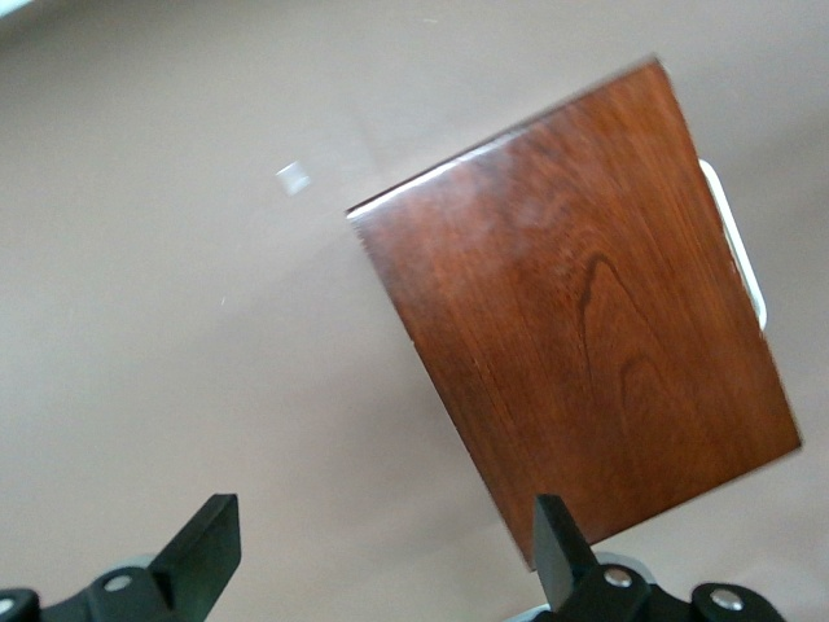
### What would you say the width of the box seen at (583, 298) is? Answer in a sentence.
Side to side, the width of the box seen at (583, 298) is about 25 cm.

### depth from camera for the box seen at (583, 298)
Answer in a sentence.
The distance from the camera to the box seen at (583, 298) is 39 cm.

